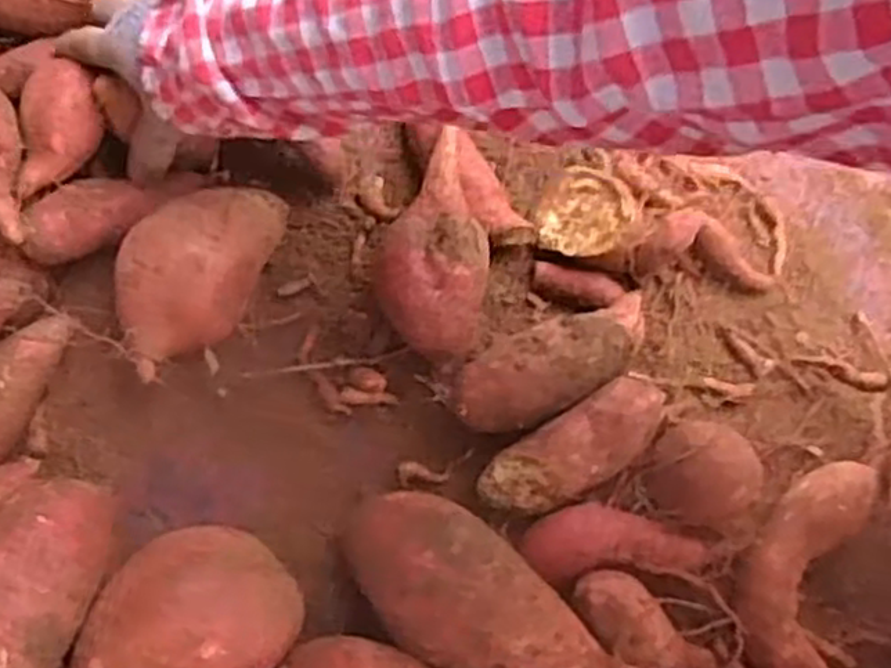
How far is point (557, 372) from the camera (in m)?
0.524
